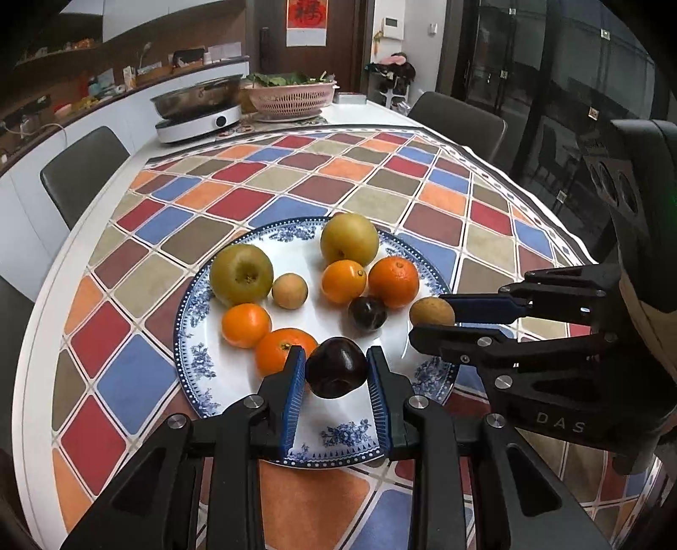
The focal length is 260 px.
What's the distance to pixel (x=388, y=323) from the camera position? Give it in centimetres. 19 centimetres
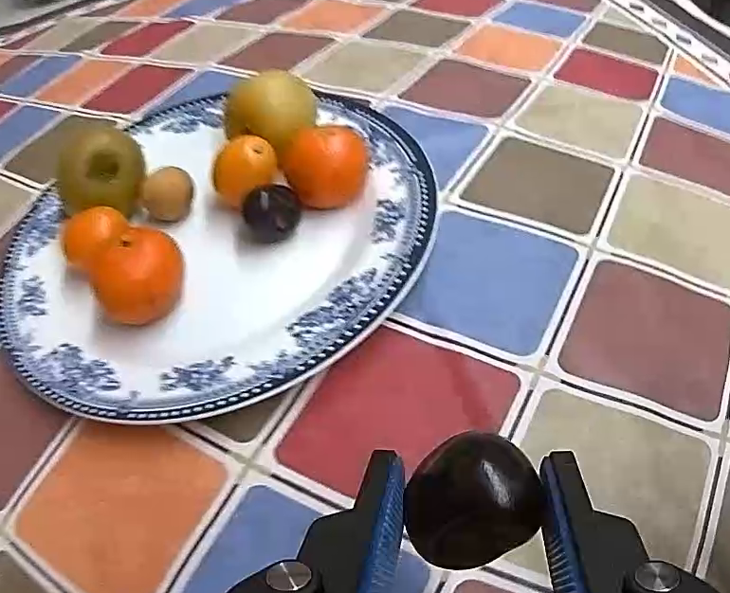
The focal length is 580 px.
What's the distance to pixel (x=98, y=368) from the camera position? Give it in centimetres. 21 centimetres
